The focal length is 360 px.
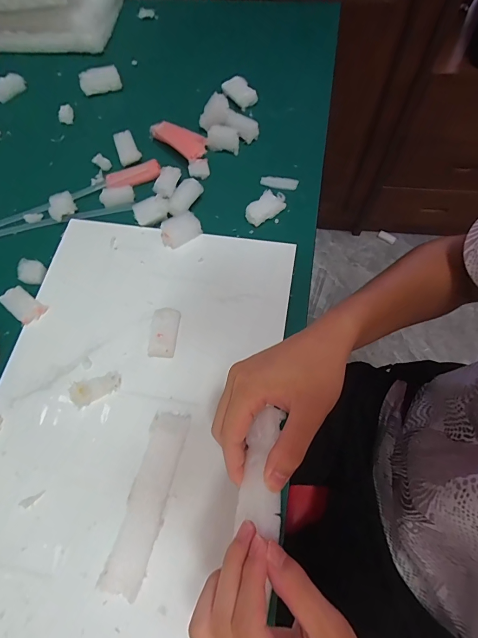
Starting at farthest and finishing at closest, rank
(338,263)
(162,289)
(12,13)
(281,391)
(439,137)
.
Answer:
1. (338,263)
2. (439,137)
3. (12,13)
4. (162,289)
5. (281,391)

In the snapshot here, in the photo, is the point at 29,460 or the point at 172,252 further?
the point at 172,252

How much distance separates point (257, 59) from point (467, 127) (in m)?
0.640

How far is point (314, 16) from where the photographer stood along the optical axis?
56.9 centimetres

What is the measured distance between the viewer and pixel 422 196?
110.6cm

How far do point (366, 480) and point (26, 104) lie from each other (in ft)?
2.479

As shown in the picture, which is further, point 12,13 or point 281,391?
point 12,13

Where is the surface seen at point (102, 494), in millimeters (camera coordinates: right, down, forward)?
(-132, 171, 347)

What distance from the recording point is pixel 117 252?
44.8 centimetres

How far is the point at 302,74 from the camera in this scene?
53.9 cm

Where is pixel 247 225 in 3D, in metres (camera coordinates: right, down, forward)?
(0.011, -0.120, 0.463)

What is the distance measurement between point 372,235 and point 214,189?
3.173 feet

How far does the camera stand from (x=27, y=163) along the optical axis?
1.706ft

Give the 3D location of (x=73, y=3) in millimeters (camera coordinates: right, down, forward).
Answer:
(-257, -489, 553)

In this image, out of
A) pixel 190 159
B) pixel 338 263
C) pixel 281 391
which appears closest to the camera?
pixel 281 391

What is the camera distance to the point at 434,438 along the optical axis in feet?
1.190

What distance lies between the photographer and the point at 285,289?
16.72 inches

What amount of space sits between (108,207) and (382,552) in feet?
1.862

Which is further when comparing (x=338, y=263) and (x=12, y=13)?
(x=338, y=263)

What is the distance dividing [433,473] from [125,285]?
374 mm

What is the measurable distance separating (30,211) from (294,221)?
353mm

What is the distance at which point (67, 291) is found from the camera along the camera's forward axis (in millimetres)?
428

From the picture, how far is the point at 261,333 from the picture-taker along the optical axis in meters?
0.392
